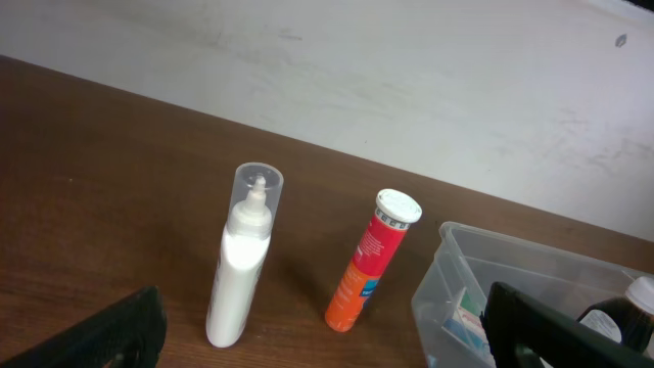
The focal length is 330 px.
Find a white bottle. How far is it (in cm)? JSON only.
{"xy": [260, 179], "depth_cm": 20.1}
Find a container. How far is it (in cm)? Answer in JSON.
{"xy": [482, 257], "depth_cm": 32.7}
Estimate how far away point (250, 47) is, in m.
0.541
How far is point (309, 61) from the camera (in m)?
0.557
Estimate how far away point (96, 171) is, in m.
0.370
